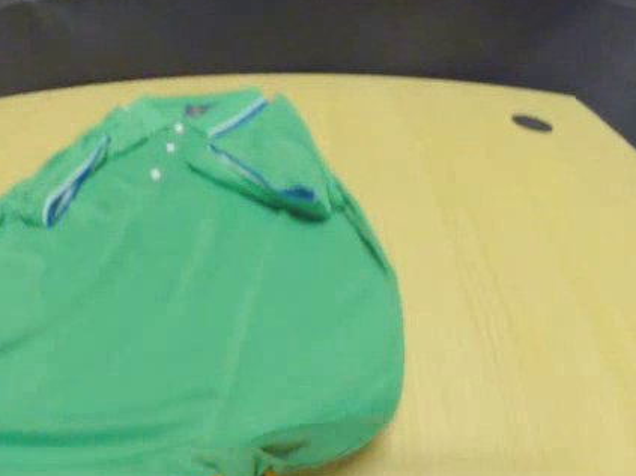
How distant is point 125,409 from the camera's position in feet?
0.747

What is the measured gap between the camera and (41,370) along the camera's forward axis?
0.797 ft

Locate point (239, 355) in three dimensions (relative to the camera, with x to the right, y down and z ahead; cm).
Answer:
(-4.4, 7.6, 26.6)

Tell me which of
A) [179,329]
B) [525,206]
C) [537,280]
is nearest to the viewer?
[179,329]

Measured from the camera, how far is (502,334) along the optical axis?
28.7 cm

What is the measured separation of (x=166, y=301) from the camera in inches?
11.71

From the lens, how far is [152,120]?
0.517 meters

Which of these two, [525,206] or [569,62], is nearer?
[525,206]

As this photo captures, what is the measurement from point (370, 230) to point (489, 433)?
19.1 cm

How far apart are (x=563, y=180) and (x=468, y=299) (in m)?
0.241

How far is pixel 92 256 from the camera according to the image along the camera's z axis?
330 millimetres

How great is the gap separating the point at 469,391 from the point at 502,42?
60.9 centimetres

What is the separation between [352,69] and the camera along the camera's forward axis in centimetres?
67.8

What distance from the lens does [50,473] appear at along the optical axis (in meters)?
0.188

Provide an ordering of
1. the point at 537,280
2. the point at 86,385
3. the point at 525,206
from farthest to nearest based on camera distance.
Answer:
the point at 525,206, the point at 537,280, the point at 86,385

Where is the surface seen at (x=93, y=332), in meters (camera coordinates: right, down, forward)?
(-0.139, 0.066, 0.272)

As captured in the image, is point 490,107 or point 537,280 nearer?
point 537,280

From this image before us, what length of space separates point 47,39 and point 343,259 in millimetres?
628

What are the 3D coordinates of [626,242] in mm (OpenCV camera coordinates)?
(284, -3, 374)

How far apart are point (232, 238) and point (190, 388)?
14.4 cm

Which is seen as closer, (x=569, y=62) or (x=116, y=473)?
(x=116, y=473)

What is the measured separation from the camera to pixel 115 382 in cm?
24.3

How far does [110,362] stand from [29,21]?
2.150 ft
